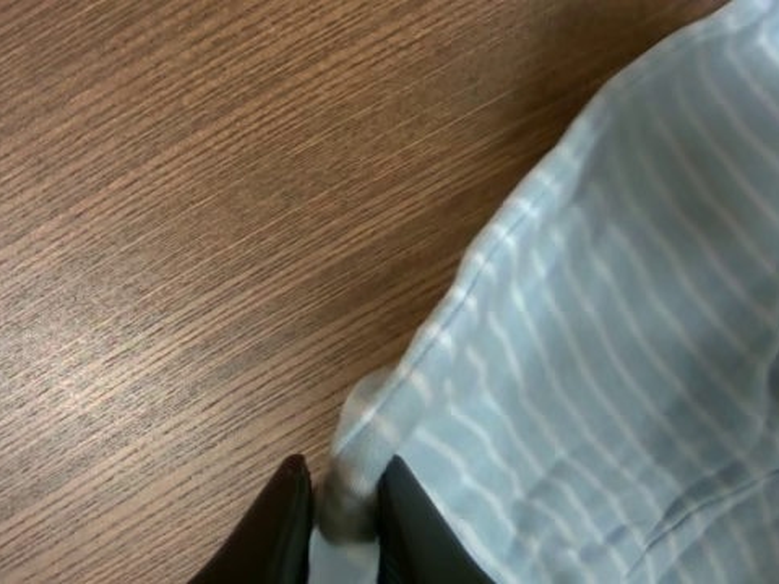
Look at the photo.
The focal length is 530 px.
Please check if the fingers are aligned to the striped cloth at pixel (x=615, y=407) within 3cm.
No
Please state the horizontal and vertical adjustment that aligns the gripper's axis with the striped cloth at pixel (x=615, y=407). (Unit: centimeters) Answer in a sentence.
It's 7.6cm right and 2.2cm down.
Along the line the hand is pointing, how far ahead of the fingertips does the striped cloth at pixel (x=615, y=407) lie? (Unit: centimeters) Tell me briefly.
Around 4.8cm forward.
